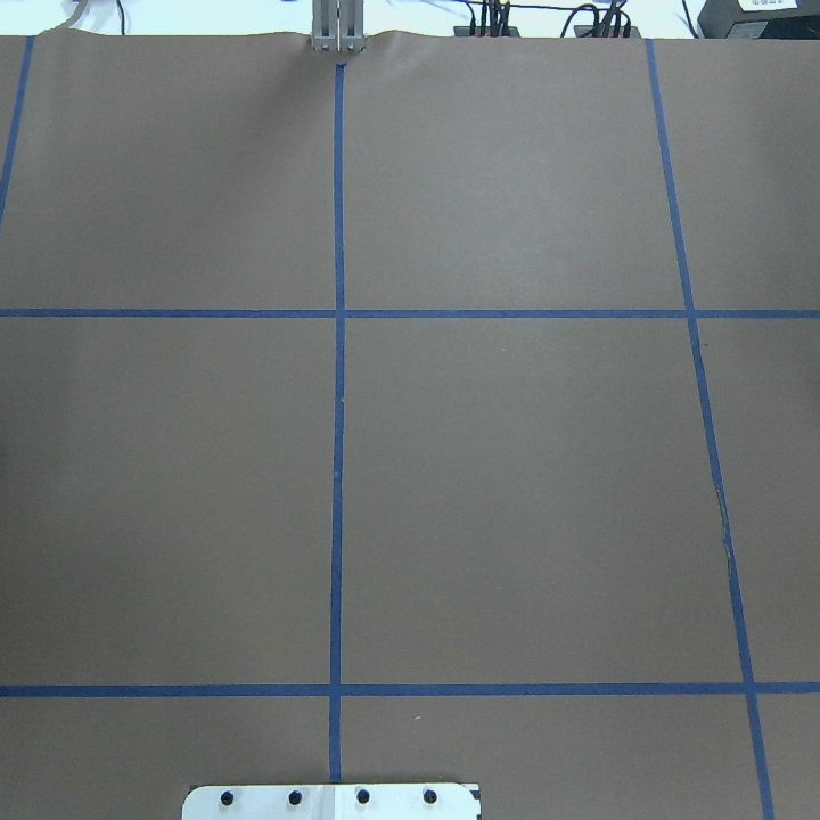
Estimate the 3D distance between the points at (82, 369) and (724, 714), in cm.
74.0
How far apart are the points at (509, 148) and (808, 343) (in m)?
0.41
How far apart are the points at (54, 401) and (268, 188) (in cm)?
35.5
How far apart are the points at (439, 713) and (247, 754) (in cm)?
18.2
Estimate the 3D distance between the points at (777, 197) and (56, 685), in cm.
97.3
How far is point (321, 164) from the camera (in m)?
0.98
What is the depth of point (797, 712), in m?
0.76
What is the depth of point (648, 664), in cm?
77.3
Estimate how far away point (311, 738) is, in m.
0.74
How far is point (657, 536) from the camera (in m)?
0.82
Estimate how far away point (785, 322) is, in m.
0.90
